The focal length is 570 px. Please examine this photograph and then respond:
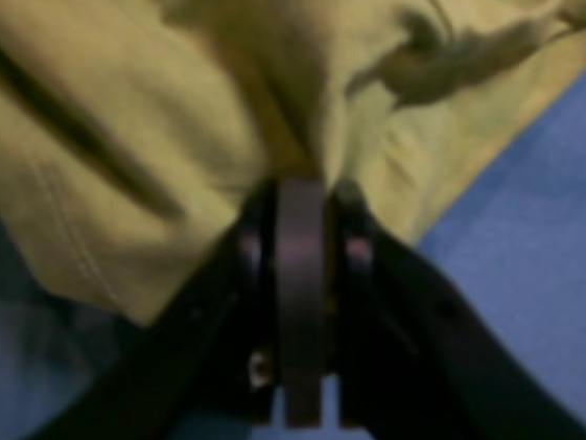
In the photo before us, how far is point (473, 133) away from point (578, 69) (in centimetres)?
3.6

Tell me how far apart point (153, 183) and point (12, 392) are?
0.309 ft

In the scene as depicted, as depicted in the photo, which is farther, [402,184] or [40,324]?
[40,324]

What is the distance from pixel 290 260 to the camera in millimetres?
92

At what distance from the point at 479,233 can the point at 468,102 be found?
0.04 m

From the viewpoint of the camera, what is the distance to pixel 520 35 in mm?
130

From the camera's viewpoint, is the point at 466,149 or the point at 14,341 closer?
the point at 466,149

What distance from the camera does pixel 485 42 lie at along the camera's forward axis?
5.00 inches

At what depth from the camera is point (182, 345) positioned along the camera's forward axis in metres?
0.07

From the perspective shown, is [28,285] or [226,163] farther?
[28,285]

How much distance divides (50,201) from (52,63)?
28mm

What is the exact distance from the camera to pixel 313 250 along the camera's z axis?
0.306 ft

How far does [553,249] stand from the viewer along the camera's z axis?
0.15 m

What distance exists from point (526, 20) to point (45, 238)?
115mm

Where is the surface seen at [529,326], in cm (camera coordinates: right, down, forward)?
(6.4, 2.9, 15.0)

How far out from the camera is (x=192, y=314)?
81 millimetres

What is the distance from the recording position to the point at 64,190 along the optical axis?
0.12 metres

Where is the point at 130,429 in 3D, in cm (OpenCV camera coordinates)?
(-1.7, 2.2, 6.1)

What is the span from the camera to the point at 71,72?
0.12 m

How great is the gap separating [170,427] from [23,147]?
82 millimetres

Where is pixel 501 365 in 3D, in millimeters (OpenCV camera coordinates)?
(25, 18, 68)
